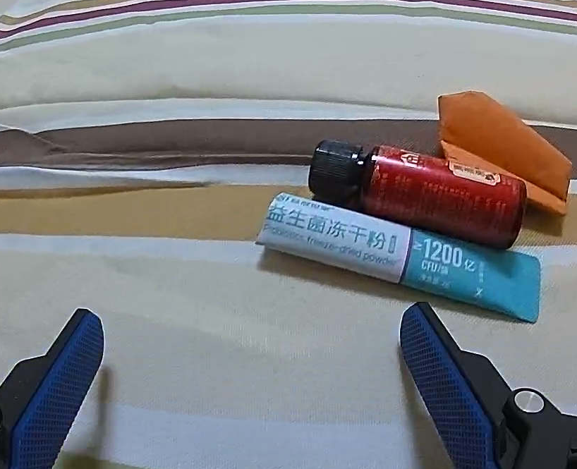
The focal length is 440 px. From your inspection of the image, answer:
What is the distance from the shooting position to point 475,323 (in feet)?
0.410

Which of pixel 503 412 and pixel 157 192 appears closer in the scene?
pixel 503 412

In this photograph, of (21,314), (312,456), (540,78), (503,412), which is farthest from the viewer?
(540,78)

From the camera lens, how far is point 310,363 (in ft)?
0.397

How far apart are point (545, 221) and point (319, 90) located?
11.0 centimetres

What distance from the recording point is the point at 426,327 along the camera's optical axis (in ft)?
0.344

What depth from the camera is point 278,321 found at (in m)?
0.128

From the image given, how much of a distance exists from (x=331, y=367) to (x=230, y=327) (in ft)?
0.106

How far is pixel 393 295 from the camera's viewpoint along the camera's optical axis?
13.1 cm

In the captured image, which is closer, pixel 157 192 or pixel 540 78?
pixel 157 192

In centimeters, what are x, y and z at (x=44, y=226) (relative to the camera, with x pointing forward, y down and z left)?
(14.8, -0.2, 9.4)

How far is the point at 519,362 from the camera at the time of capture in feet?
0.383

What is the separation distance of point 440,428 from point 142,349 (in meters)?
0.087

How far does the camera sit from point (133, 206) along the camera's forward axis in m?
0.152

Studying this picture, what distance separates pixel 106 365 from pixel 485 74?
207 mm

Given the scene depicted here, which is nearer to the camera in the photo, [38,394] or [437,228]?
[38,394]

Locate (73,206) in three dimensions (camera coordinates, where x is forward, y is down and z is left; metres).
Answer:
(0.153, -0.010, 0.083)

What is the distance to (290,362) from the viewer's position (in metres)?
0.121

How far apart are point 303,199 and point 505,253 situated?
7.0 centimetres

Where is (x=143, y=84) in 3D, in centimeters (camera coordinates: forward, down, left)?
(19.2, -7.2, 6.9)

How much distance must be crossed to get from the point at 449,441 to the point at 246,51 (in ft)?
0.627

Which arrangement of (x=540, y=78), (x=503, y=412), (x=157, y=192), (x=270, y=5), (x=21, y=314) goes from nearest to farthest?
(x=503, y=412)
(x=21, y=314)
(x=157, y=192)
(x=540, y=78)
(x=270, y=5)

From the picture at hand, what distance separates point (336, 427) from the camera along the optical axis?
11.1 cm
